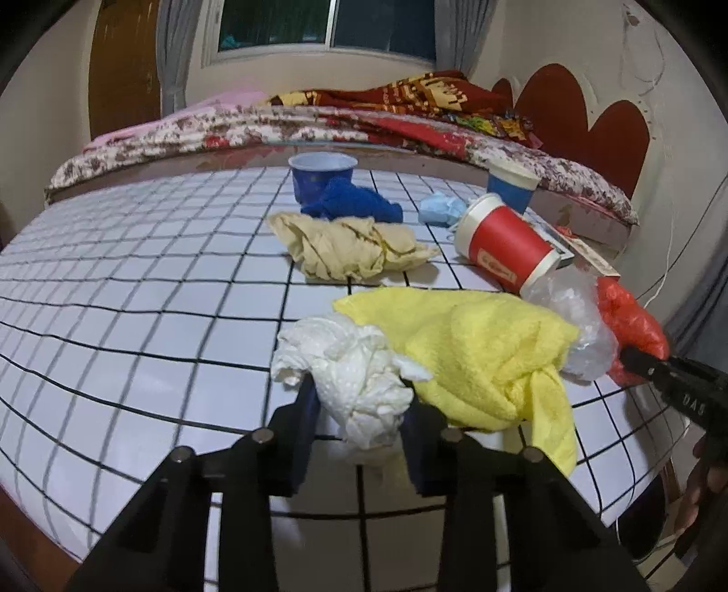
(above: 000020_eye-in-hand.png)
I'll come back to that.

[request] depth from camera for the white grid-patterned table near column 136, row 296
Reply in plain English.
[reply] The z-distance from the camera to the white grid-patterned table near column 136, row 296 is 173 millimeters.
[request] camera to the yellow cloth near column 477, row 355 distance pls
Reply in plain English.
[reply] The distance between the lens and the yellow cloth near column 477, row 355 is 113 millimeters.
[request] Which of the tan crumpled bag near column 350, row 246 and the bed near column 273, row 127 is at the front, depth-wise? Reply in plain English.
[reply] For the tan crumpled bag near column 350, row 246 versus the bed near column 273, row 127, closer to the camera is the tan crumpled bag.
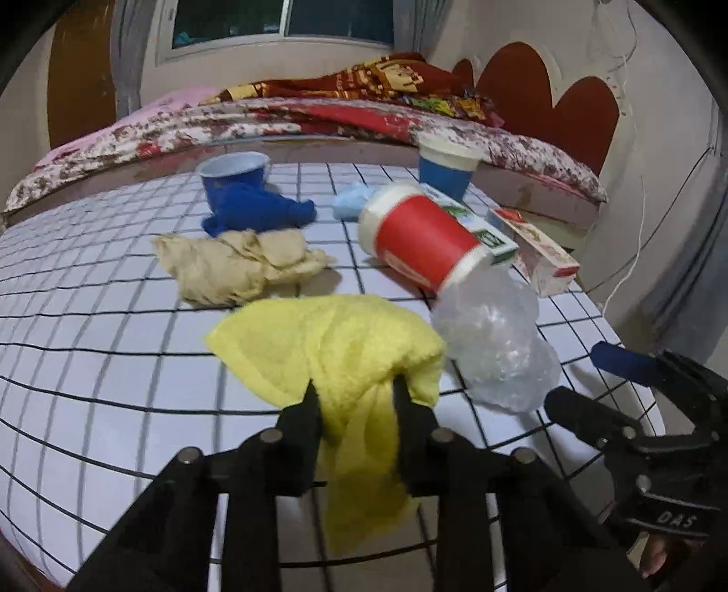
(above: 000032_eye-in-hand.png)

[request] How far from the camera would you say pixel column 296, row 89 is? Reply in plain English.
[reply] Pixel column 296, row 89 has a depth from the camera of 1044 millimeters.
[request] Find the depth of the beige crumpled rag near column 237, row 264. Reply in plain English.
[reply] The beige crumpled rag near column 237, row 264 lies at roughly 164 millimeters from the camera.
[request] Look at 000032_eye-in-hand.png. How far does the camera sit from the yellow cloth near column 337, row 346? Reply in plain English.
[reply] Looking through the camera, the yellow cloth near column 337, row 346 is about 111 millimeters away.
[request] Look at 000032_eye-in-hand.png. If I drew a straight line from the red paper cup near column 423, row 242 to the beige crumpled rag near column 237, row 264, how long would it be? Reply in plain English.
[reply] Measured in 3D, the distance from the red paper cup near column 423, row 242 to the beige crumpled rag near column 237, row 264 is 119 millimeters.
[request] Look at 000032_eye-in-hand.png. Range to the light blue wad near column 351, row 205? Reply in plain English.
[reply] The light blue wad near column 351, row 205 is at a depth of 258 millimeters.
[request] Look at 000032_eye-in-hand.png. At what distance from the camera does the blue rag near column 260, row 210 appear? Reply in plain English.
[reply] The range from the camera to the blue rag near column 260, row 210 is 212 millimeters.
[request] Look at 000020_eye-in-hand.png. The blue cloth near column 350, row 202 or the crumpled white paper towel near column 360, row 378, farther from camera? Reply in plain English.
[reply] Of the blue cloth near column 350, row 202 and the crumpled white paper towel near column 360, row 378, the more remote from the camera is the blue cloth.
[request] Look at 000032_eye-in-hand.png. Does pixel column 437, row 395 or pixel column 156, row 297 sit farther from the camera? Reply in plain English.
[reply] Of pixel column 437, row 395 and pixel column 156, row 297, the one farther from the camera is pixel column 156, row 297.
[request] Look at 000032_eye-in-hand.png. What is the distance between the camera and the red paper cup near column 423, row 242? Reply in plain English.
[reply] From the look of it, the red paper cup near column 423, row 242 is 168 millimeters from the camera.
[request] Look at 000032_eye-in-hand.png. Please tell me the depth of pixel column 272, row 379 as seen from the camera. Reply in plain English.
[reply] The camera sees pixel column 272, row 379 at a depth of 129 millimeters.
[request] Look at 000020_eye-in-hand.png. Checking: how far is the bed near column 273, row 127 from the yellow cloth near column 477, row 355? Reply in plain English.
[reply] A straight line from the bed near column 273, row 127 to the yellow cloth near column 477, row 355 would be 542 millimeters long.
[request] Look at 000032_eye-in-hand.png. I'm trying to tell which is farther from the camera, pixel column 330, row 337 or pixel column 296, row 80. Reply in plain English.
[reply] Comparing pixel column 296, row 80 and pixel column 330, row 337, the more distant object is pixel column 296, row 80.
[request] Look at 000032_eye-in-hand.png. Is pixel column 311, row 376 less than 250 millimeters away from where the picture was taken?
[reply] yes
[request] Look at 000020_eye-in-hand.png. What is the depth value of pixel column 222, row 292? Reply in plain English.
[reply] From the look of it, pixel column 222, row 292 is 187 millimeters from the camera.
